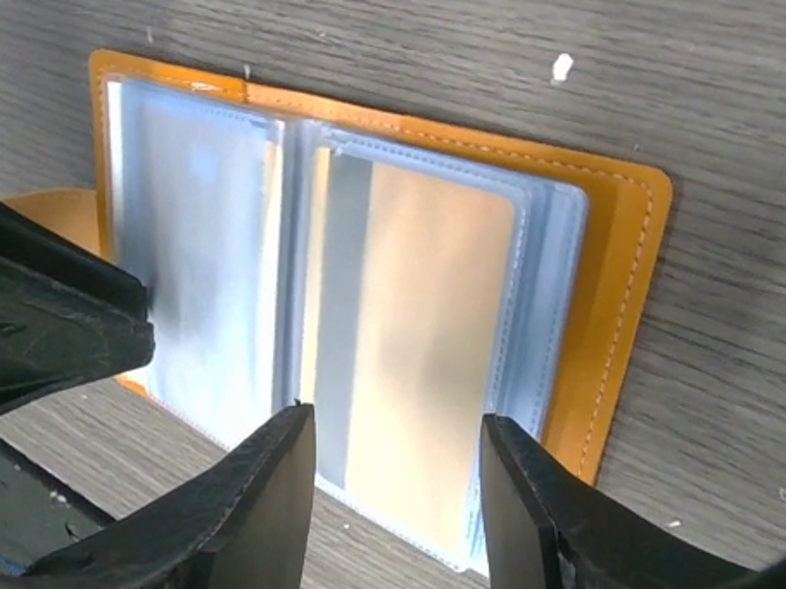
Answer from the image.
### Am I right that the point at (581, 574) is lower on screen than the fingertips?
Yes.

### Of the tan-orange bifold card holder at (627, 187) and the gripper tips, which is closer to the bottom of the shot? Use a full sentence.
The gripper tips are nearer the bottom of the shot than the tan-orange bifold card holder at (627, 187).

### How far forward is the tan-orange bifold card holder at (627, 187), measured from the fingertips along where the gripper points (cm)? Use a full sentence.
Measured along the approach axis, the fingertips are short of the tan-orange bifold card holder at (627, 187) by 3 cm.

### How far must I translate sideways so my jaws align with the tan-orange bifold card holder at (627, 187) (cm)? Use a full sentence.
The lateral shift required before the jaws line up with the tan-orange bifold card holder at (627, 187) is 5 cm to the right.

